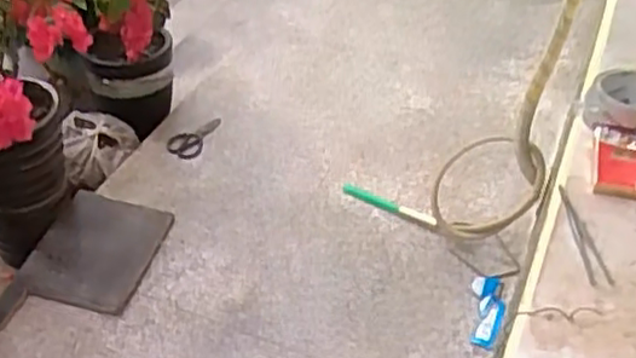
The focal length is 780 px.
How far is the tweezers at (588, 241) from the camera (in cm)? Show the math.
Edge pixels: (560, 185), (610, 286)
Real size across the line of sight ≈ 11.2 cm
Apparent size = √((610 − 560)² + (286 − 185)²) = 113 px
Distance = focal length × real size / apparent size = 780 × 11.2 / 113 = 77.3 cm
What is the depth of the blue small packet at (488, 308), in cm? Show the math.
Edge pixels: (489, 275), (487, 350)
Real size across the line of sight ≈ 16.2 cm
Apparent size = √((489 − 487)² + (350 − 275)²) = 75 px
Distance = focal length × real size / apparent size = 780 × 16.2 / 75 = 168.5 cm
